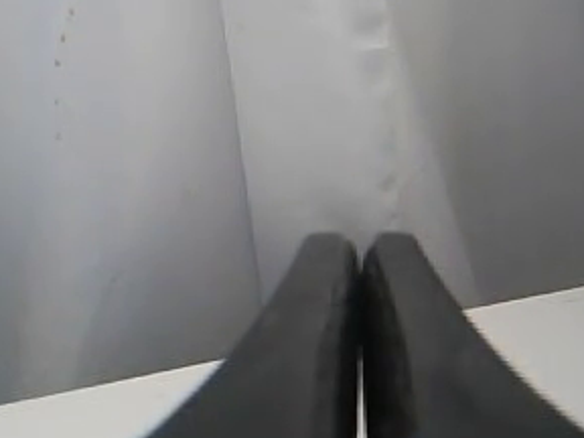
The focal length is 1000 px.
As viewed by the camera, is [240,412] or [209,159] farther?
[209,159]

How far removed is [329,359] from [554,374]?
57.3 cm

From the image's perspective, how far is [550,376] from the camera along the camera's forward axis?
632 mm

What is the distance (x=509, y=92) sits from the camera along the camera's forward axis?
2.811 ft

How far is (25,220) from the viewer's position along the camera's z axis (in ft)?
2.789

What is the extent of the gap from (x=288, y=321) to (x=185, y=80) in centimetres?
73.2

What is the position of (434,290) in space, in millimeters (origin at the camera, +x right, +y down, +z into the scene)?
(14, 7, 100)

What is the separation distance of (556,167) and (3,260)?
487 mm

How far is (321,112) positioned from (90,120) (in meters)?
0.189

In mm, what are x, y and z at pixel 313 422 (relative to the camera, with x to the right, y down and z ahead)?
(2, 15, 78)

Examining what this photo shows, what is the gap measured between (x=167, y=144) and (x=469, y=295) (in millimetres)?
299

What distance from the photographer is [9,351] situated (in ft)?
2.936

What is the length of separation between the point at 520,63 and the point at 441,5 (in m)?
0.093

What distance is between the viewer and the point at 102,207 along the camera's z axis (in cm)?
84.8

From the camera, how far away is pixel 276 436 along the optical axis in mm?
76

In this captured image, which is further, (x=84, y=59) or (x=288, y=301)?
(x=84, y=59)

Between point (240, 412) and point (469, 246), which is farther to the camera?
point (469, 246)

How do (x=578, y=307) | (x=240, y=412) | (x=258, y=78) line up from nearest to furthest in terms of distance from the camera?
(x=240, y=412), (x=578, y=307), (x=258, y=78)

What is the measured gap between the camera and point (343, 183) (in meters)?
0.831

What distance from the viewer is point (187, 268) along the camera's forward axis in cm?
87.1

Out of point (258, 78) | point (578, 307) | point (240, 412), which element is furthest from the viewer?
point (258, 78)

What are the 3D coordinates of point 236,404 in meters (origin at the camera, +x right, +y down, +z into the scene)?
(-0.004, 0.014, 0.082)

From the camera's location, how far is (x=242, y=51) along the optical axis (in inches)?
31.74
